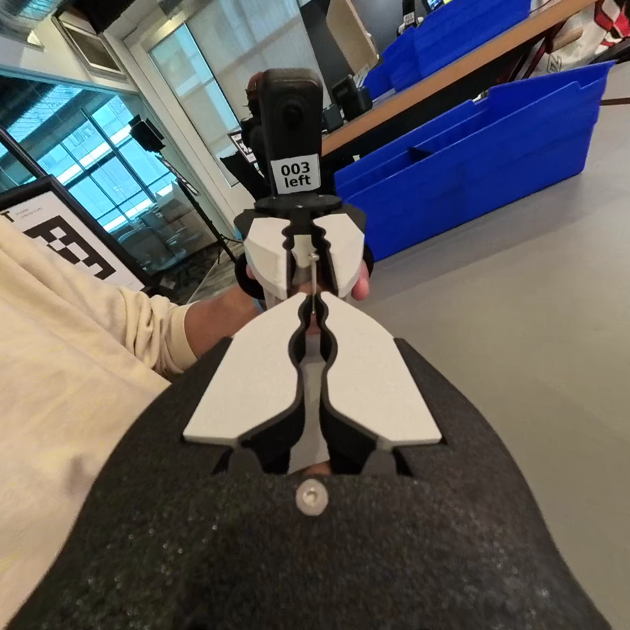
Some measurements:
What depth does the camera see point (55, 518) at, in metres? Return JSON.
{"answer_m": 0.202}

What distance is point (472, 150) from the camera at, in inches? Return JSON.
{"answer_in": 11.5}

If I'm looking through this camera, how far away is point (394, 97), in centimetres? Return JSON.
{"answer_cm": 60.1}

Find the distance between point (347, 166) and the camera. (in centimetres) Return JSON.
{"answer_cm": 48.4}

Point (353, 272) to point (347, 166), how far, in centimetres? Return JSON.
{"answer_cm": 43.2}

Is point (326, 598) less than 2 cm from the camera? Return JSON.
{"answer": false}

